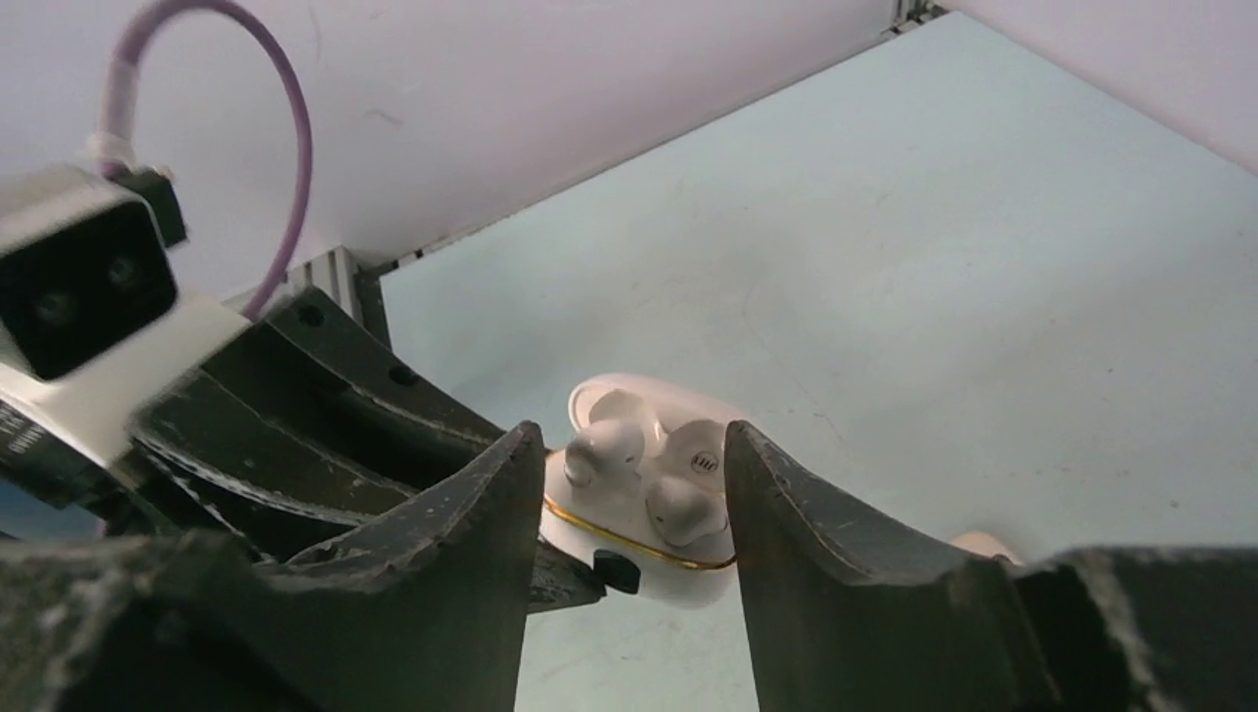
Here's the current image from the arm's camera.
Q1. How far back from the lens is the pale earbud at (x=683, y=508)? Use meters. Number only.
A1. 0.14

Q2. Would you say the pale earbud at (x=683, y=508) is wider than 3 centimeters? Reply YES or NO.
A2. NO

